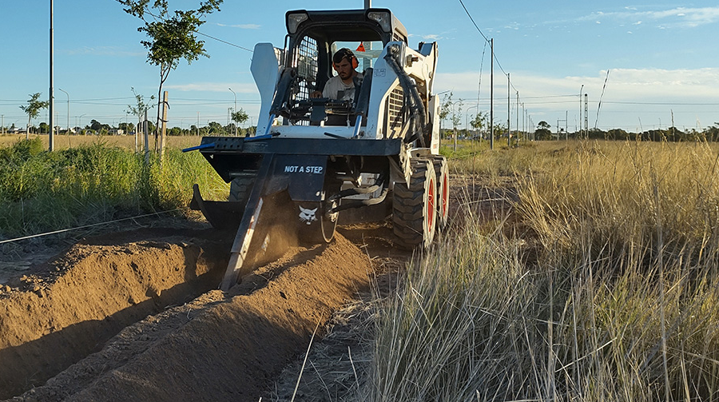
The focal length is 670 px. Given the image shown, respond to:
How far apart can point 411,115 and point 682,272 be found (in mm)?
4221

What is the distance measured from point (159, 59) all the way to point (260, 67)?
5.20 meters

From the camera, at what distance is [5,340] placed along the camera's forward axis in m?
4.56

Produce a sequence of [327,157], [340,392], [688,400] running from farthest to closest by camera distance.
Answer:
[327,157]
[340,392]
[688,400]

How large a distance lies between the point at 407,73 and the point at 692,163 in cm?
307

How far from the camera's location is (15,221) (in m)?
7.67

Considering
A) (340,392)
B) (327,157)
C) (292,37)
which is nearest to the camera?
(340,392)

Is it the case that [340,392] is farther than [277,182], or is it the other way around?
[277,182]

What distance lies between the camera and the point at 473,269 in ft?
14.2

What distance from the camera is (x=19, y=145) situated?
1853 centimetres

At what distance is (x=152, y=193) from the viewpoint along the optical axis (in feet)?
31.4

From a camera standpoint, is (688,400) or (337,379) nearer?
(688,400)

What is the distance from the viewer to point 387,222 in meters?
9.47

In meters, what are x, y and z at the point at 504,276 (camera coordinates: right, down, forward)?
(0.85, 0.44, 3.96)

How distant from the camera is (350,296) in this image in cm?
617

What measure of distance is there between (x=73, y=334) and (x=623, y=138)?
22.7 ft

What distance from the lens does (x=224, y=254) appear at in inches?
282

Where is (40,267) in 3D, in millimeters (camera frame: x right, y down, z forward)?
(-2826, 586, 5885)

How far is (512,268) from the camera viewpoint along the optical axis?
4105 mm

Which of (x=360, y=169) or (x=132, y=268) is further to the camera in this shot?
(x=360, y=169)

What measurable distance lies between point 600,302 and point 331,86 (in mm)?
5195

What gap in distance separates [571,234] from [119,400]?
367 centimetres

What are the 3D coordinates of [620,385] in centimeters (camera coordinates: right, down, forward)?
(116, 82, 303)
